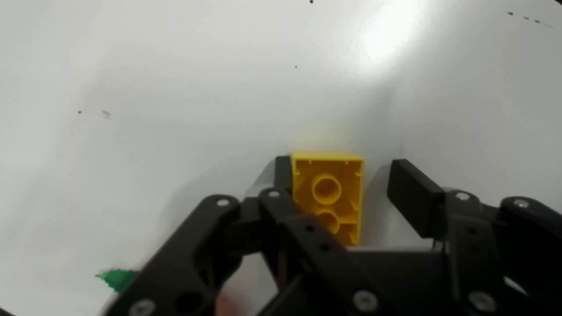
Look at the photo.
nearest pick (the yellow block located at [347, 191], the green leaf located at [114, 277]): The yellow block.
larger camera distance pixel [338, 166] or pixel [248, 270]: Pixel [248, 270].
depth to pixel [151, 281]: 8.0 cm.
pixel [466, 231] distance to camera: 9.5 cm.
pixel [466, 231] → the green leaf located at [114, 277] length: 18.2 cm.
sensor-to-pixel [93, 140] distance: 18.2 cm.
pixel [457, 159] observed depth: 17.8 cm.
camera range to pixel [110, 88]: 17.8 cm.
